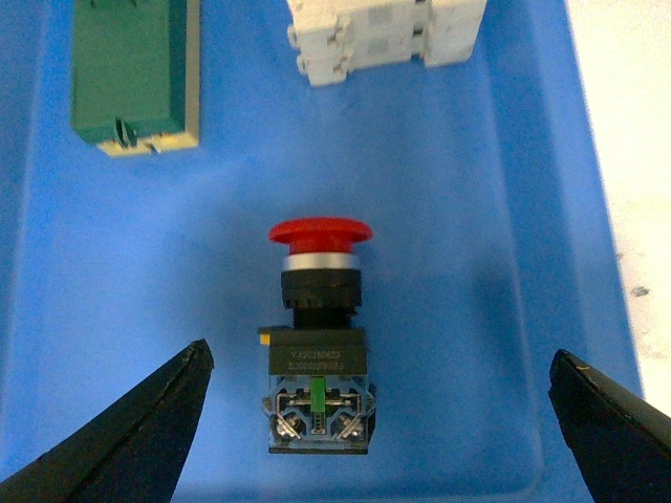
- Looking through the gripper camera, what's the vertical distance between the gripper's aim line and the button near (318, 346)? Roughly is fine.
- Down by 0.02m.
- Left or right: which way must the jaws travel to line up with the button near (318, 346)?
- Left.
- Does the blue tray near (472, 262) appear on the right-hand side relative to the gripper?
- Yep.
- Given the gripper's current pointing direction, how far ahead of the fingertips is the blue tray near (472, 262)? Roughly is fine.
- 0.07m.
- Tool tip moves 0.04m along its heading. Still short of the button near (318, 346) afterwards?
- Nope.
